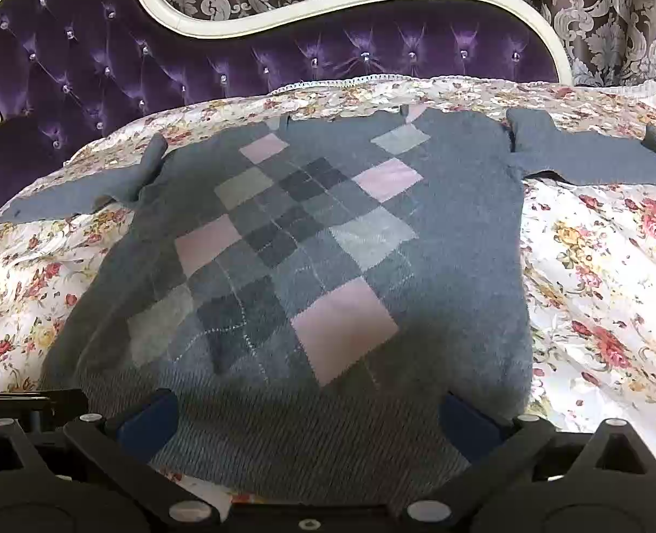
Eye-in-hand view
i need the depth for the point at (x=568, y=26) 563 mm
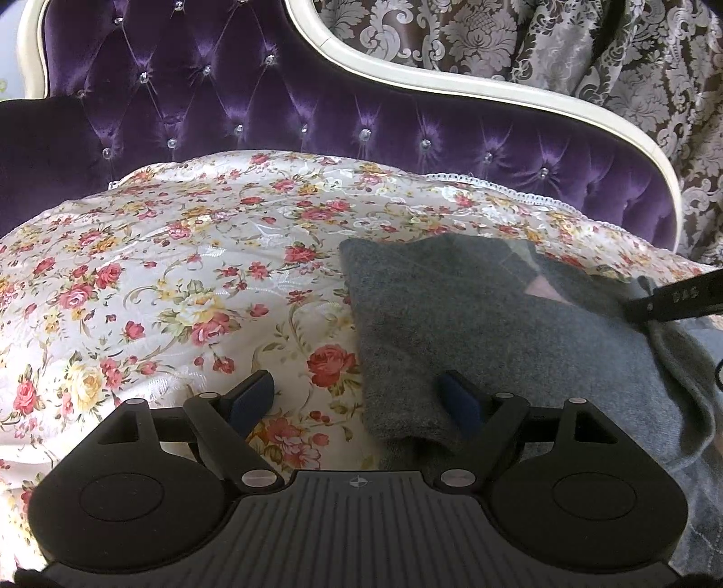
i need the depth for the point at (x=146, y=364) 135 mm
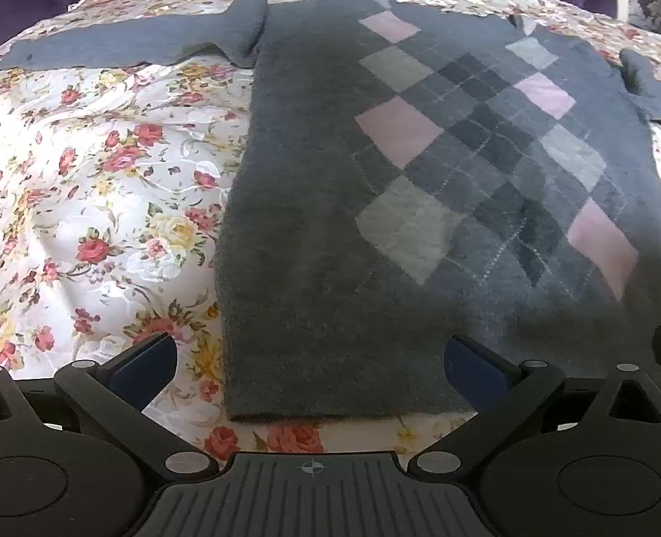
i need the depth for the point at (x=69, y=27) 407 mm
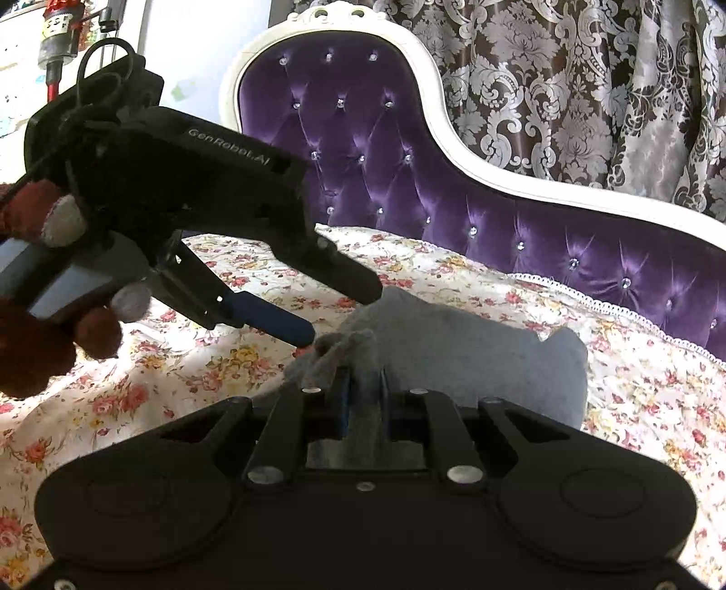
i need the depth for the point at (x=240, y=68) 562 mm
